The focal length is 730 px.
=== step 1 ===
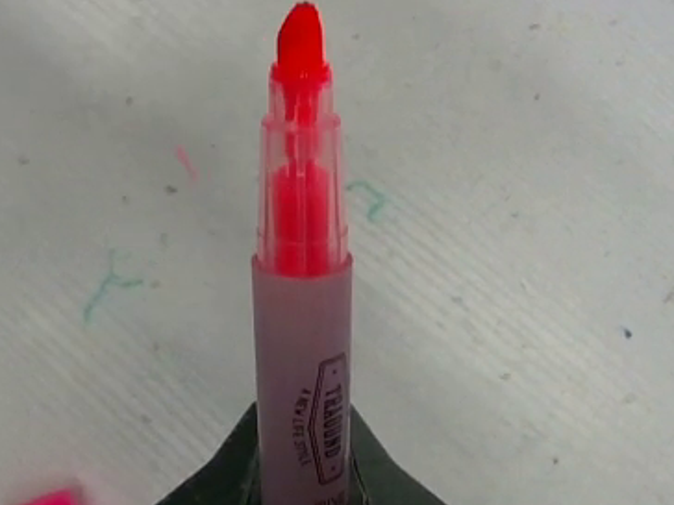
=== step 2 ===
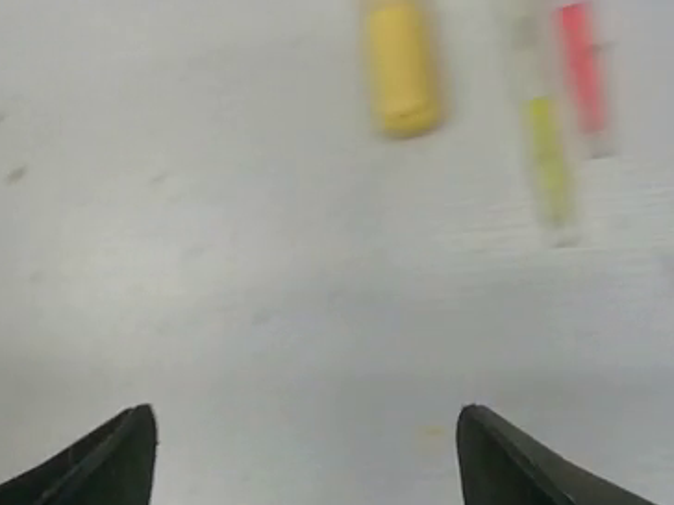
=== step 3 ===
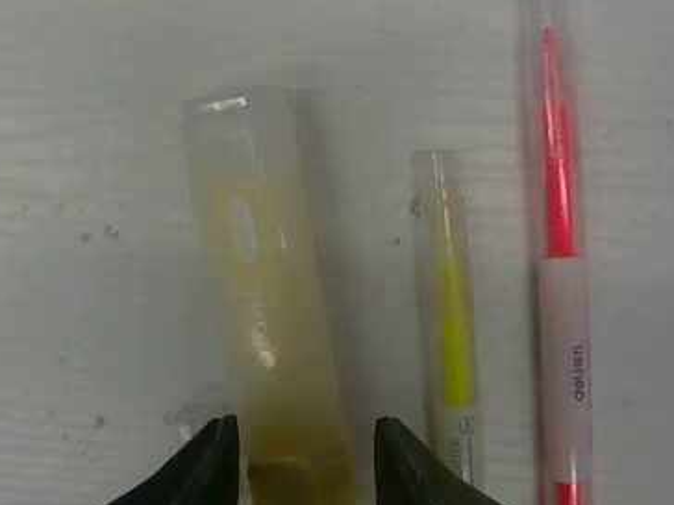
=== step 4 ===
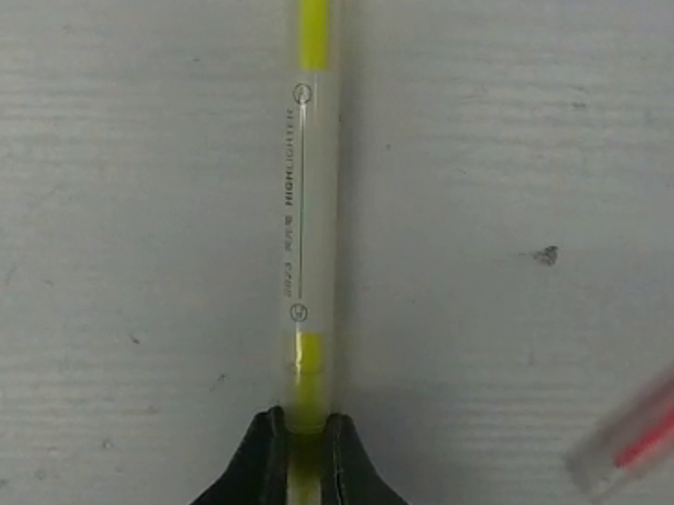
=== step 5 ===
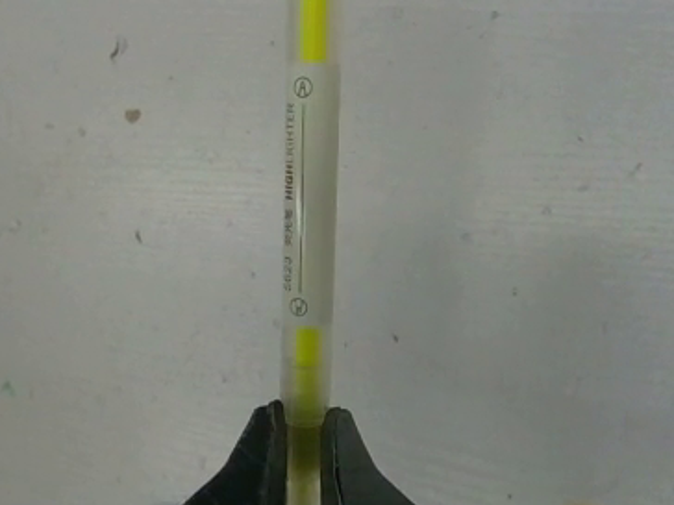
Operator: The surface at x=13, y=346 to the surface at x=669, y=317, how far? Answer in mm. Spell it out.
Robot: two hundred forty-six millimetres
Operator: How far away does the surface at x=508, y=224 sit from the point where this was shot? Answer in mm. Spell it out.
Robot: two hundred thirty-nine millimetres
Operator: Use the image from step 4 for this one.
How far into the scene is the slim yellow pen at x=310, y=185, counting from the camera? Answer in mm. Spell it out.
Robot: one hundred thirty-four millimetres
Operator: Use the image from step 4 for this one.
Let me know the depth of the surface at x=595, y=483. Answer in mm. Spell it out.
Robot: one hundred forty-nine millimetres
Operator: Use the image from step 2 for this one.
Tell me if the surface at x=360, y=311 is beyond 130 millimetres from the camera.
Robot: yep
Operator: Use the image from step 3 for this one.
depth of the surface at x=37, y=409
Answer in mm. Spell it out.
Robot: one hundred sixty millimetres
